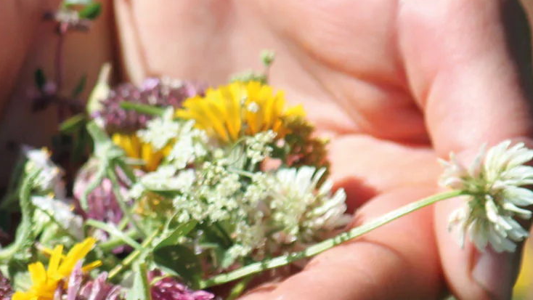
How far back from the lens is the flower stem @ <330, 244>, in cm? Digits only.
Answer: 35.3
So how far away from us is the dandelion flower @ <239, 110> in this picture, in cm? Digits only.
Answer: 38.1
What distance is the spot at pixel <149, 10> from the camera at, in cm? Digits only.
Answer: 44.8
The flower stem @ <330, 244> to the dandelion flower @ <239, 110>, how far, in cm? Digits only.
Answer: 4.1
Is the spot at pixel <201, 54> less than 20 centimeters out from the lens? Return a boolean.
Answer: false
What is the distance between the camera and the spot at pixel <457, 123>, in cm? Digits only.
Answer: 36.5
Estimate the distance between the camera and the spot at pixel <49, 131>. [cm] Digits only.
Answer: 43.4
